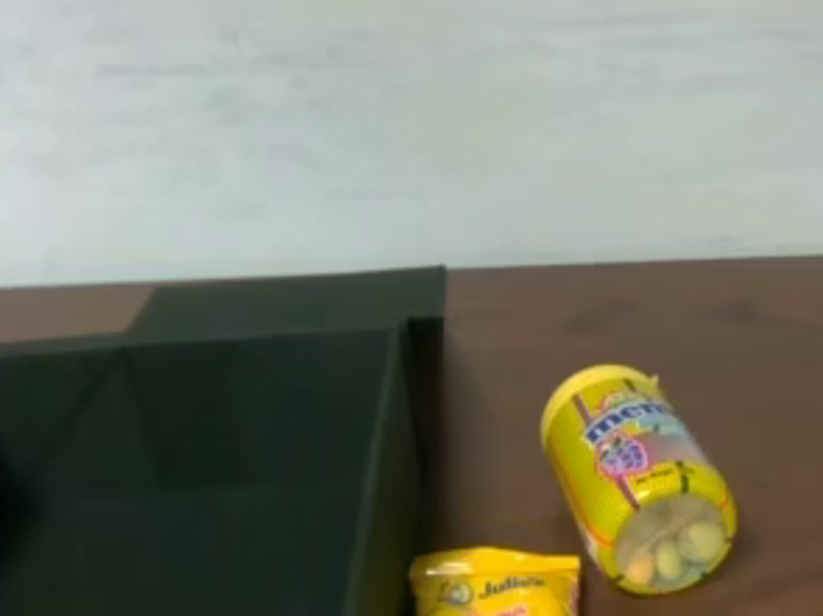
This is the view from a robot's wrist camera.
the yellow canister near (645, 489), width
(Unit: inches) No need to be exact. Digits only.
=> 2
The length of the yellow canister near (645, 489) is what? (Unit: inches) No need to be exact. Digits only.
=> 4
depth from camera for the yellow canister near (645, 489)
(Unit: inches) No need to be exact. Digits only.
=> 12
